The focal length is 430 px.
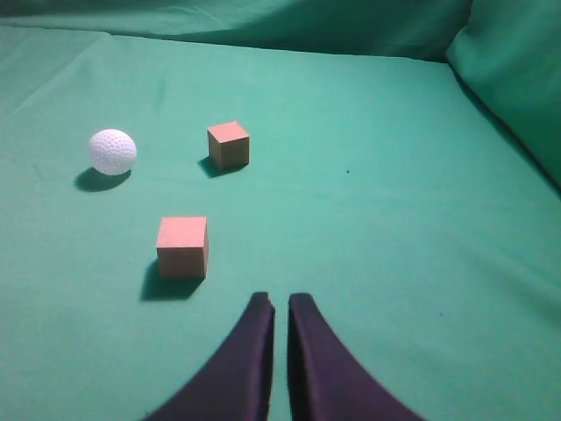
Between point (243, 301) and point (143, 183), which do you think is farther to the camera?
point (143, 183)

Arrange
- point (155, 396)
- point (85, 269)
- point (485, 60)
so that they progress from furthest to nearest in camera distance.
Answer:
point (485, 60) → point (85, 269) → point (155, 396)

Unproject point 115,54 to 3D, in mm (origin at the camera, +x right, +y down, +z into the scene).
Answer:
(-230, -192, 595)

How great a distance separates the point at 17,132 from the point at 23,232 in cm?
16.0

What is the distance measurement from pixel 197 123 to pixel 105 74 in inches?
6.81

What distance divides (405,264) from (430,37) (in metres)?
0.44

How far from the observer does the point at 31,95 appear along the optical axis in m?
0.49

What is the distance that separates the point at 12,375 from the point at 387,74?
1.725ft

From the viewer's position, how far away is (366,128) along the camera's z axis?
0.47 m

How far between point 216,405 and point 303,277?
0.762 ft

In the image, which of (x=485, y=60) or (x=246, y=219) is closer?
(x=246, y=219)

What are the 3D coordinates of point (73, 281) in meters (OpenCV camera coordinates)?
(-0.137, 0.057, 0.284)

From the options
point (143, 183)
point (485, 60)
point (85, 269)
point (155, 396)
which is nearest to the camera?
point (155, 396)

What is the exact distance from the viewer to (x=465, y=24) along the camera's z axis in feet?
2.00

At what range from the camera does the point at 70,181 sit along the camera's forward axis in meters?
0.37

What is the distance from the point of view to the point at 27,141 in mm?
415

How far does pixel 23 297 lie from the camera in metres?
0.27

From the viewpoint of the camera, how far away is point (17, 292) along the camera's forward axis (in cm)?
27.5

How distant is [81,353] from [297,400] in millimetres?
198

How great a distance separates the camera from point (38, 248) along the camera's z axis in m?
0.31

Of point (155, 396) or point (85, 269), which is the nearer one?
point (155, 396)

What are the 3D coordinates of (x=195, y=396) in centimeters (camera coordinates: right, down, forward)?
(-1.4, 3.2, 6.8)

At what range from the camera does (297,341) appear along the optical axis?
0.09 m
